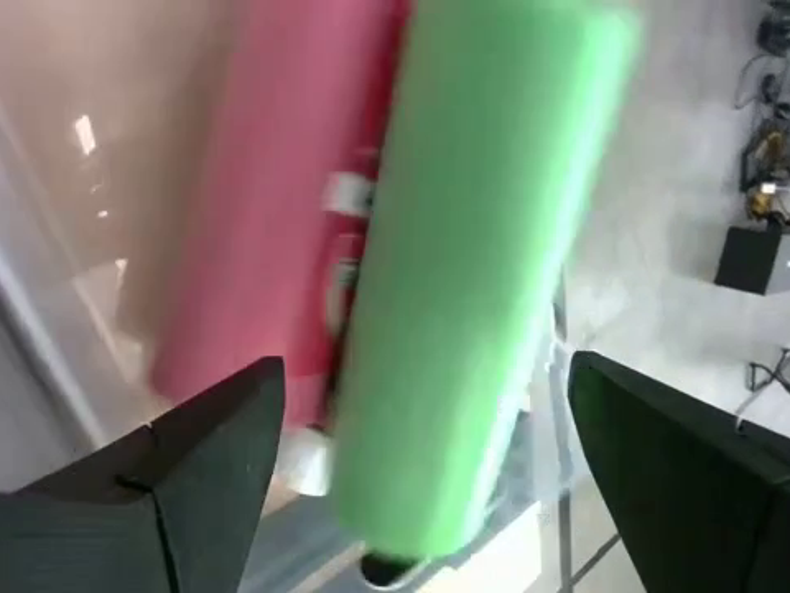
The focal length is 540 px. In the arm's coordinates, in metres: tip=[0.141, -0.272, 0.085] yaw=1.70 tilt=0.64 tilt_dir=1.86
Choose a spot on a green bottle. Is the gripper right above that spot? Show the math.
Green bottle: pixel (483, 262)
Spot straight below the gripper: (343, 331)
Offset right in the picture ≈ 0.022 m
Offset up in the picture ≈ 0.019 m
Picture right, in the arm's axes = (cos(yaw), sin(yaw)) = (cos(1.70), sin(1.70)) = (-0.129, 0.992)
Picture up, in the arm's axes = (-sin(yaw), cos(yaw)) = (-0.992, -0.129)
Move = offset right × picture right + offset up × picture up = 0.022 × (-0.129, 0.992) + 0.019 × (-0.992, -0.129) = (-0.022, 0.019) m
New position = tip + move = (0.141, -0.272) + (-0.022, 0.019) = (0.119, -0.253) m
Distance to move = √((-0.022)² + 0.019²) = 0.029 m
Lined up (within 0.02 m)? 0.029 ≥ 0.02, so no
